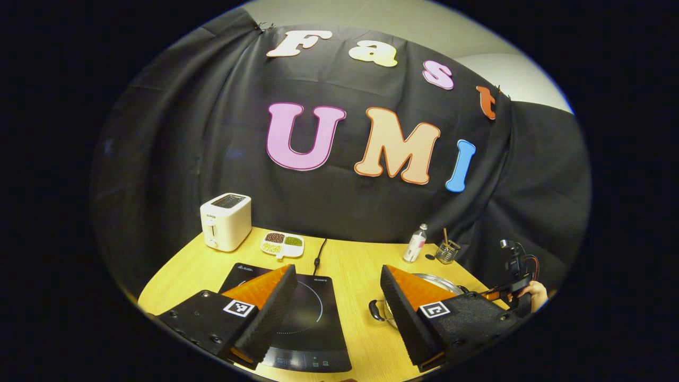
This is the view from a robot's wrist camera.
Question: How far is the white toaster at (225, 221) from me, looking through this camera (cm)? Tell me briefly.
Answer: It's 40.8 centimeters away.

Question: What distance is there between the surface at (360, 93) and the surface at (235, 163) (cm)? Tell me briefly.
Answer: I'd say 59.9 centimeters.

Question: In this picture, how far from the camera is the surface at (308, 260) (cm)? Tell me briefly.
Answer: I'd say 52.9 centimeters.

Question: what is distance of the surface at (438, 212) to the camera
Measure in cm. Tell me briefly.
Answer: Close to 74.0 centimeters.

